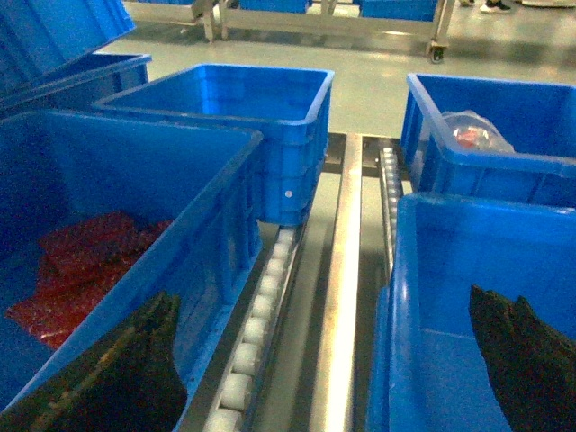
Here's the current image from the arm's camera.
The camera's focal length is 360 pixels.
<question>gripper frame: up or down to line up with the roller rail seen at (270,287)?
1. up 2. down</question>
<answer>2. down</answer>
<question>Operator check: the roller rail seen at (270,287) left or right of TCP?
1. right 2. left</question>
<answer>2. left</answer>
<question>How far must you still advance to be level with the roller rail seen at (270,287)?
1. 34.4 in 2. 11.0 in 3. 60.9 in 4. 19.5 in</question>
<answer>2. 11.0 in</answer>
